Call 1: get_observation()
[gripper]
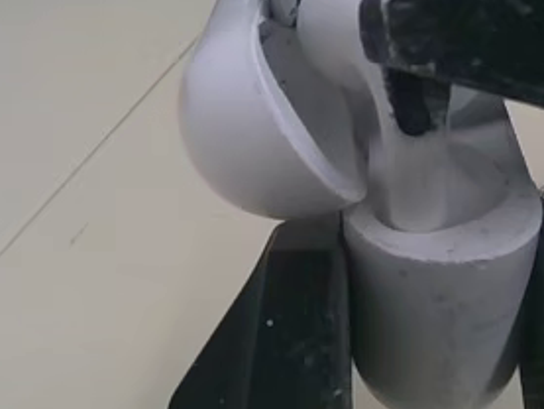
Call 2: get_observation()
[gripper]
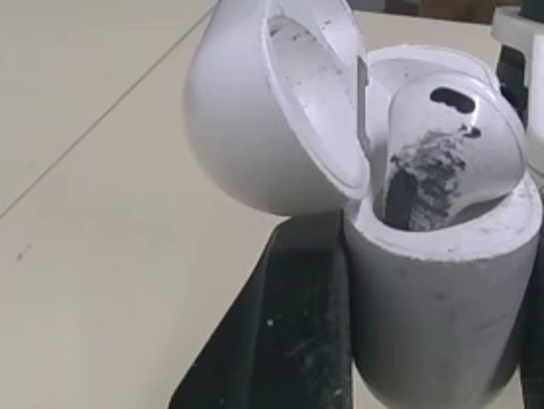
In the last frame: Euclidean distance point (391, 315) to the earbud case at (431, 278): 0.7 cm.
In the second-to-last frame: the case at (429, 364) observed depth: 7.9 cm.
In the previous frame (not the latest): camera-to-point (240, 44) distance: 6.9 cm.
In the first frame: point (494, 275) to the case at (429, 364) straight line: 1.3 cm.
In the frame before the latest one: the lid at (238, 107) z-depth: 6.9 cm.
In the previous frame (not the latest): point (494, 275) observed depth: 7.1 cm.
